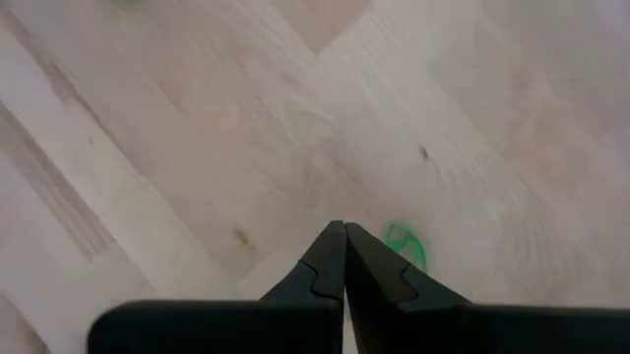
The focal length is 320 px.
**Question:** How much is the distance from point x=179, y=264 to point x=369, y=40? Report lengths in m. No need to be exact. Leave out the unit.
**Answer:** 0.19

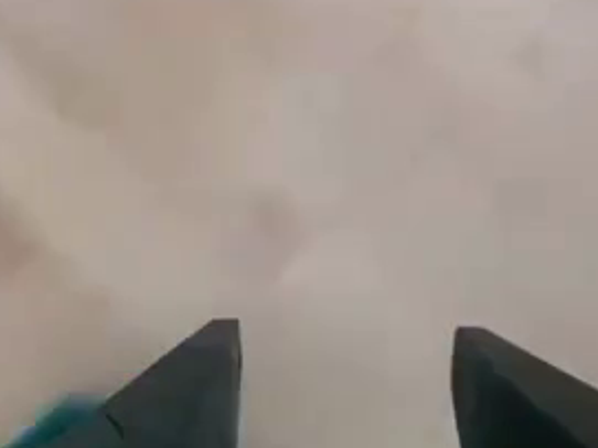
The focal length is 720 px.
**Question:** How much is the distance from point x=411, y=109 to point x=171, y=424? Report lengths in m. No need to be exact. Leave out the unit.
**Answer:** 0.25

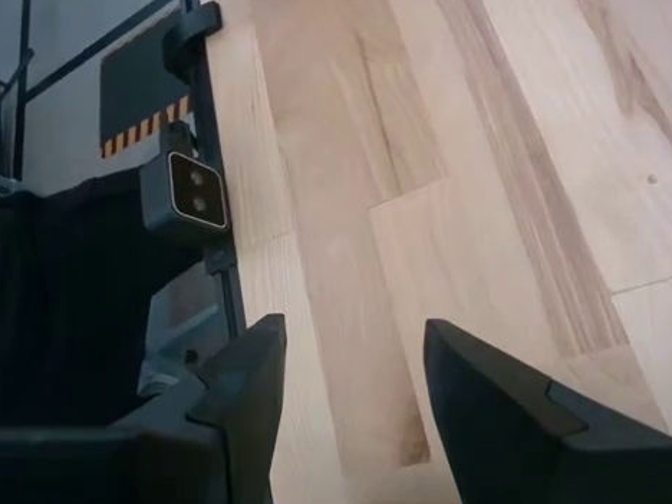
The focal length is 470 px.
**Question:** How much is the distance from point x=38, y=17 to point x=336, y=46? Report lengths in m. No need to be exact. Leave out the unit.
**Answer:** 2.60

